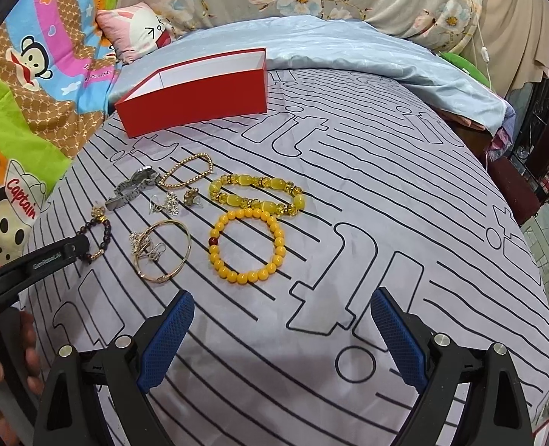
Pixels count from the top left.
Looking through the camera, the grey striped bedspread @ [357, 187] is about 8.1 inches away.
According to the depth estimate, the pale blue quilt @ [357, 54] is 17.2 inches from the camera.
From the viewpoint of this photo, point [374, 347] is 4.9 inches away.
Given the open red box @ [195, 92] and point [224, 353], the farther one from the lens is the open red box @ [195, 92].
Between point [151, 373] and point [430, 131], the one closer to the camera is point [151, 373].
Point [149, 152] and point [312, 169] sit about 8.3 inches from each other.
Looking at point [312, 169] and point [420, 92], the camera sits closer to point [312, 169].
